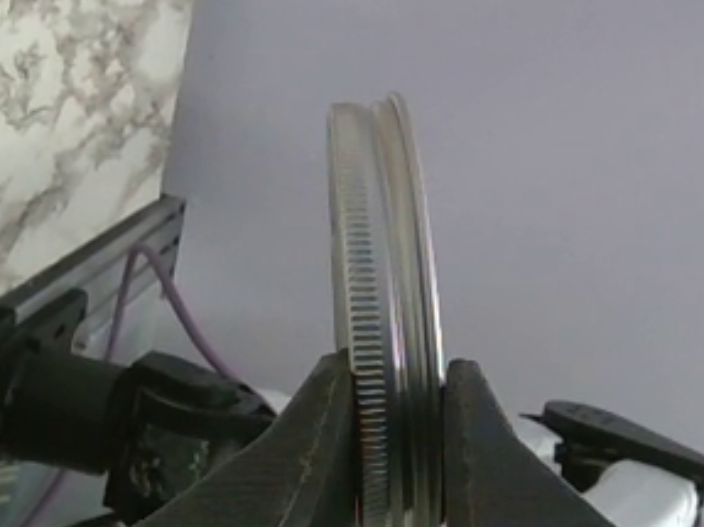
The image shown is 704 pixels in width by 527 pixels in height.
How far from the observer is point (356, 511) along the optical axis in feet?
0.421

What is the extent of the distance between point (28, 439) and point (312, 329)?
1.116 ft

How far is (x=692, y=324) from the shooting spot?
2.600 feet

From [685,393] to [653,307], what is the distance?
85mm

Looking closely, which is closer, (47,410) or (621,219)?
(47,410)

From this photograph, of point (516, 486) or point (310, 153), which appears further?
point (310, 153)

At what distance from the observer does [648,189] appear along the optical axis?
76.5 cm

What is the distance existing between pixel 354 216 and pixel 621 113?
0.658 m

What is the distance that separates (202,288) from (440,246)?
0.680 ft

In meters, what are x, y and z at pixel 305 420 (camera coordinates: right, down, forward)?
(-0.005, 0.019, 0.115)

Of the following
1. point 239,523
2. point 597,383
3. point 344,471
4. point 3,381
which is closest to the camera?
point 239,523

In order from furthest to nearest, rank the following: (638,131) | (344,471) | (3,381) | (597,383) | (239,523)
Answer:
(597,383), (638,131), (3,381), (344,471), (239,523)

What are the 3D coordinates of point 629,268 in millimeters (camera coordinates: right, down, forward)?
(232, 4, 785)

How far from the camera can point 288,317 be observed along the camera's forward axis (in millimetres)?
837

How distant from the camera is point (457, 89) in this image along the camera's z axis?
0.763 meters

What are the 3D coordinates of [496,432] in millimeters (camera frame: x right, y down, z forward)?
(16, 19, 108)

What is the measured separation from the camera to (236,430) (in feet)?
1.642

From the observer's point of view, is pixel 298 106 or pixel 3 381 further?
pixel 298 106

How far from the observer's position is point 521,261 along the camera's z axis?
0.795 metres

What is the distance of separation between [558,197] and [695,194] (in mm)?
112

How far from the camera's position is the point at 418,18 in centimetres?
75.2

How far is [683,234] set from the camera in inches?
30.38

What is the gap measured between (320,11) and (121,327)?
0.953 ft
